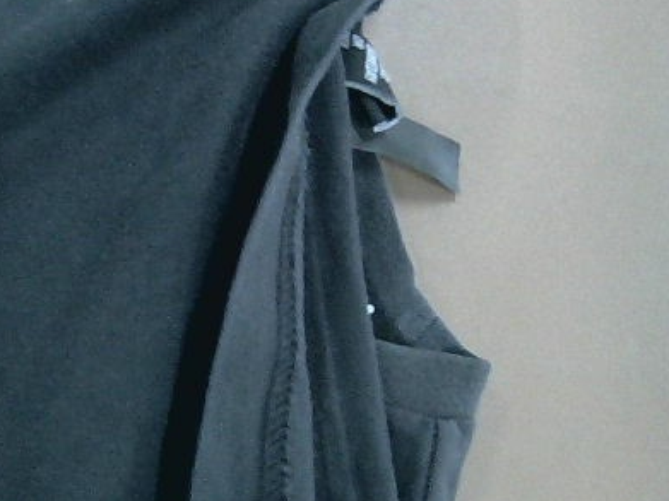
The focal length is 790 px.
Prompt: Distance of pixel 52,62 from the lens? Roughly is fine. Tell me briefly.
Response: 169 millimeters or so.

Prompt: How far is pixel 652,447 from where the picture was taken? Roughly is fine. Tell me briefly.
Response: Roughly 244 millimeters from the viewpoint.

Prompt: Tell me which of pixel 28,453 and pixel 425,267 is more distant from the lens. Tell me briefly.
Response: Farther: pixel 425,267

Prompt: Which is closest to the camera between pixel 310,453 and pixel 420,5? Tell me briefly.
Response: It's pixel 310,453.

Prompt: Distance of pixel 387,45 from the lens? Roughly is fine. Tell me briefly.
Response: I'd estimate 228 millimeters.

